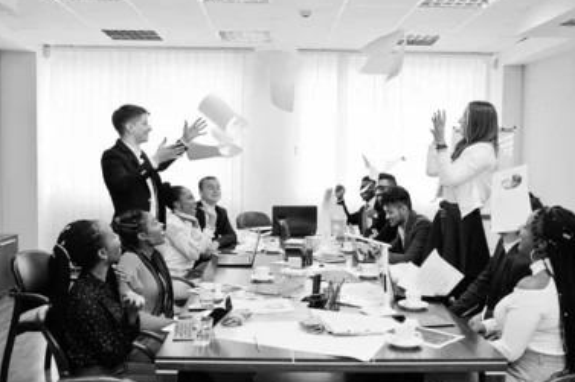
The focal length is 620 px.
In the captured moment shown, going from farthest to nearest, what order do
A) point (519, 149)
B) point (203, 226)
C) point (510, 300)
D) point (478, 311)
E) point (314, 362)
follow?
point (519, 149), point (203, 226), point (478, 311), point (510, 300), point (314, 362)

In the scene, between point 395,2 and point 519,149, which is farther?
point 519,149

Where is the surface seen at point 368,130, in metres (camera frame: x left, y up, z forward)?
(-1.01, 0.76, 7.72)

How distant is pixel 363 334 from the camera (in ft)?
7.86

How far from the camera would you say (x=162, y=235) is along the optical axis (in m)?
3.47

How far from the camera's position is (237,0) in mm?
5435

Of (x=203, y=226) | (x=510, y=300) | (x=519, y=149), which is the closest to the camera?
(x=510, y=300)

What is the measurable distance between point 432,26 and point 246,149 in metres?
2.70

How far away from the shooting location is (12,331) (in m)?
3.75

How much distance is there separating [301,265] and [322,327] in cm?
157

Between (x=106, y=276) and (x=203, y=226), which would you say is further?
(x=203, y=226)

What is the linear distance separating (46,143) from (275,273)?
4.94 m

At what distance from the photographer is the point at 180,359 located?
2.10 meters

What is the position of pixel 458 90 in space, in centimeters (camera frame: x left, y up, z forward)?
(-213, 125, 771)

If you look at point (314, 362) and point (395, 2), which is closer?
point (314, 362)

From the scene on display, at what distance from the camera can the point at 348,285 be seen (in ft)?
11.0

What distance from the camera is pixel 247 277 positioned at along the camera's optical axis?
3.59 m

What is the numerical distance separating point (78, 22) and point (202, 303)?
437 cm

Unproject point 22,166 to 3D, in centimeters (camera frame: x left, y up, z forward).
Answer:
(316, 29, 735)

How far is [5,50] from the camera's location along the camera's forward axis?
7.24m

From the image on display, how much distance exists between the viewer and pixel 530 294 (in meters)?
2.41

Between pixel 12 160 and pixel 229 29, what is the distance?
311 cm

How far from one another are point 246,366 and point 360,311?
82cm
